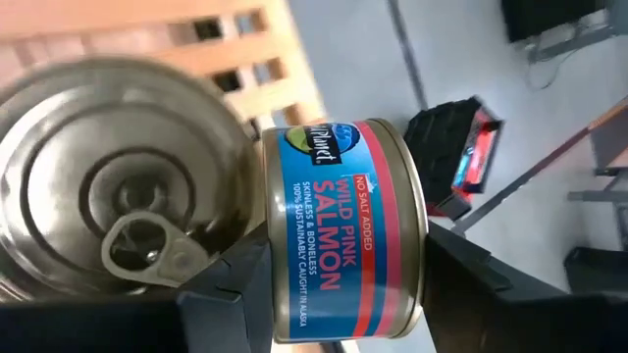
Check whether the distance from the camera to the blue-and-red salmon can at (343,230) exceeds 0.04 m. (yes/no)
Yes.
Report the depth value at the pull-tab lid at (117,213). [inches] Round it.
Around 4 in.
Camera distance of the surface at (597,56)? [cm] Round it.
Around 289 cm.
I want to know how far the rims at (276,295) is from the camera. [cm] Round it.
Around 8 cm.
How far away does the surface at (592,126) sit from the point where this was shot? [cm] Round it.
Around 280 cm.
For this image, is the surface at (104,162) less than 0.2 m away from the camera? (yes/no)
Yes.
